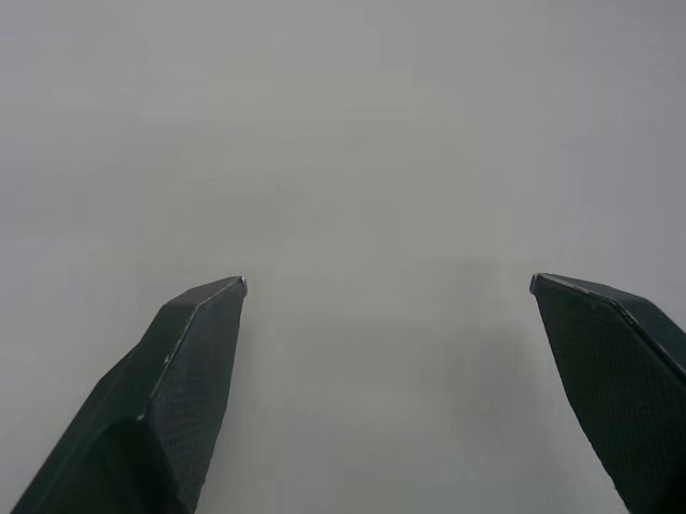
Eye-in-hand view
Does the gap between the lens and point (428, 334) exceed 20 cm? Return a boolean. Answer: False
Does the gap between the lens and point (619, 425) exceed 2.8 cm? Return a boolean. Answer: True
Does the gap between the lens and point (397, 411) exceed 4 cm? Return a boolean. Answer: True
